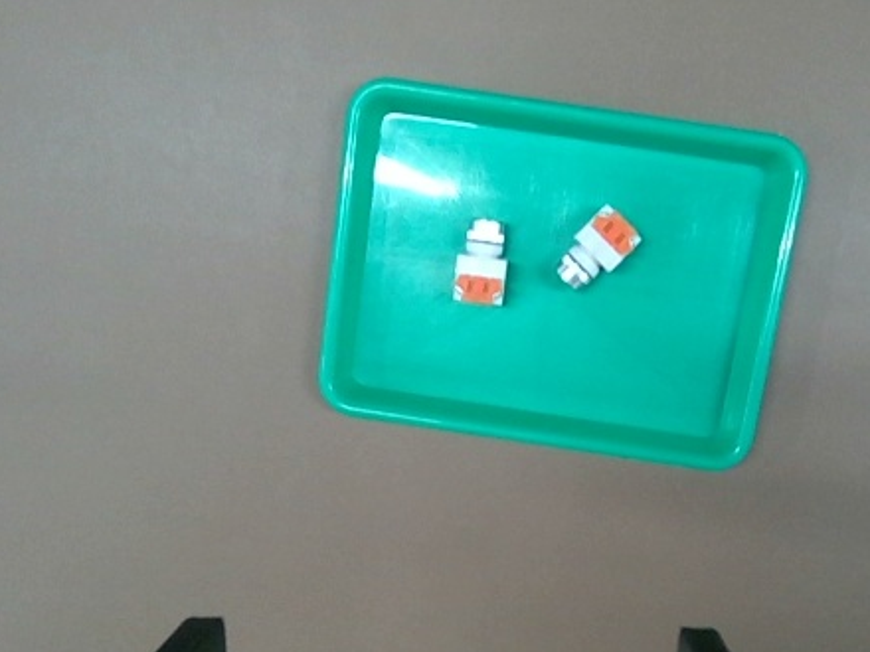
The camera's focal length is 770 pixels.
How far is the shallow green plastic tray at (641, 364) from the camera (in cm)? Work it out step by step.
True size: about 33.4 cm
Opposite edges: (335, 241), (777, 307)
Apparent size = sqrt((777 - 335)^2 + (307 - 241)^2) = 447 px
Distance = focal length * true size / apparent size = 770 * 33.4 / 447 = 57.5 cm
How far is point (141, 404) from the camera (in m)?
0.62
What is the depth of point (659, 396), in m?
0.61
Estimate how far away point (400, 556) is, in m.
0.64
